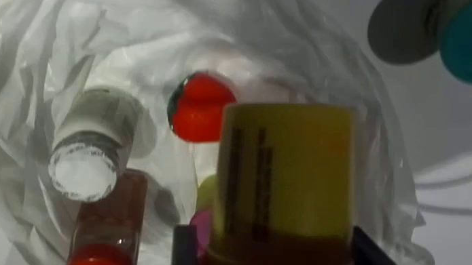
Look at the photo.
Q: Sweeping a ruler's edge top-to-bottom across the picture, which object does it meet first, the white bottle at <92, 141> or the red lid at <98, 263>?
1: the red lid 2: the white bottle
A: 2
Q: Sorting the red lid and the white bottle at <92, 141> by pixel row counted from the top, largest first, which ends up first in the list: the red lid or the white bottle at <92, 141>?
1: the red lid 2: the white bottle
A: 1
